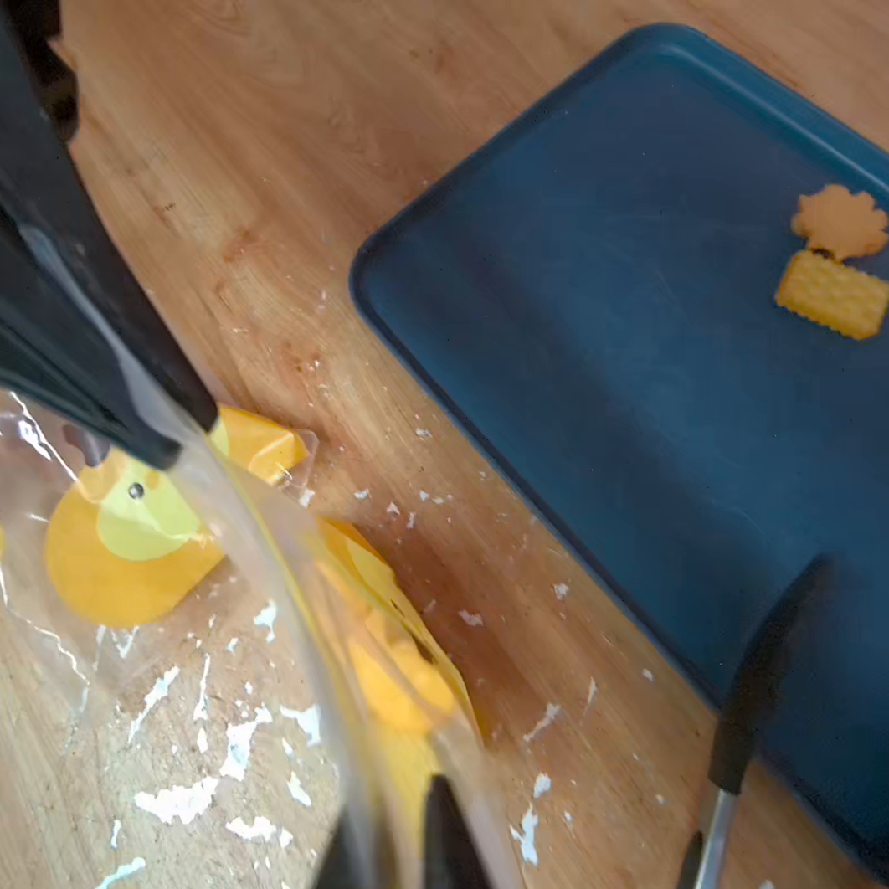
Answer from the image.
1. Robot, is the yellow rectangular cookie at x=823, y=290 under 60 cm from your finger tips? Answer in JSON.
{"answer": true}
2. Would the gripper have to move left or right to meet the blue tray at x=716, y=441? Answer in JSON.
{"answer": "right"}
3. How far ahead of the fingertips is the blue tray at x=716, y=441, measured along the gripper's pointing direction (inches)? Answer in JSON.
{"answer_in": 7.9}
